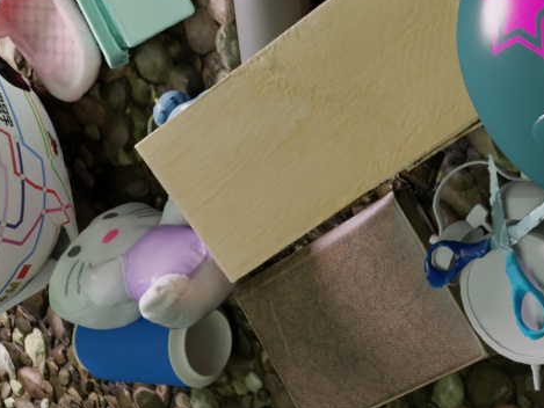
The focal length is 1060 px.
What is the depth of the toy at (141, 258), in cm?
91.5
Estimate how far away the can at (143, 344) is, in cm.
98.6
